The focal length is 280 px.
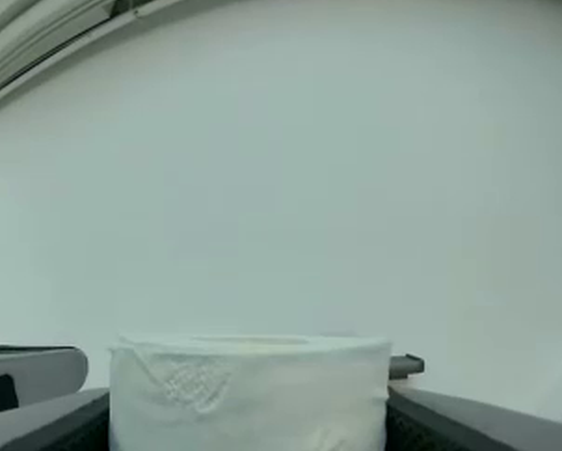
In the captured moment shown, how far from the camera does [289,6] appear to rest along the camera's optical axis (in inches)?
40.99

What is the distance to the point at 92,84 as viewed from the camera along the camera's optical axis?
1094 millimetres

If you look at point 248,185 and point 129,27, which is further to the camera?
point 129,27

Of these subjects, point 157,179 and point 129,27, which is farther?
point 129,27

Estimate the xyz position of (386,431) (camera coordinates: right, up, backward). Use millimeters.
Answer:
(39, -71, -82)

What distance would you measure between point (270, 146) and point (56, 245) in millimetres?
786

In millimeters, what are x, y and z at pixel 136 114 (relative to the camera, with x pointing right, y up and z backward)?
(-522, 421, -926)

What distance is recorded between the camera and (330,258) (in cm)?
62.7

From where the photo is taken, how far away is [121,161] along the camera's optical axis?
0.851 m

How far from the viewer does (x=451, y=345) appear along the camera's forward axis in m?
0.529

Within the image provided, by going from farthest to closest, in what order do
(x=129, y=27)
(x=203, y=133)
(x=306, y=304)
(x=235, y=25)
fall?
(x=129, y=27), (x=235, y=25), (x=203, y=133), (x=306, y=304)

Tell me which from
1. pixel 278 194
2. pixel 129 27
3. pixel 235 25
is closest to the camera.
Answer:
pixel 278 194

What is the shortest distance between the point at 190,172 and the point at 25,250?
2.440 ft

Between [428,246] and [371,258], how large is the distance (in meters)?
0.138

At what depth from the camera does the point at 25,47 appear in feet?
3.764

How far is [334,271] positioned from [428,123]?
49.7 centimetres

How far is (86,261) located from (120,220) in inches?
6.67

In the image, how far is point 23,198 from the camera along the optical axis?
2.987 feet

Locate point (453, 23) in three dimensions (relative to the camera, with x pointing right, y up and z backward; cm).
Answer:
(67.7, 77.7, -89.8)

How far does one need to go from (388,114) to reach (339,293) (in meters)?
0.517

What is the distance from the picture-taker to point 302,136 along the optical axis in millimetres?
764

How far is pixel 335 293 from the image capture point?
59.7 cm

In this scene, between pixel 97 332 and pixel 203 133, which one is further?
pixel 203 133
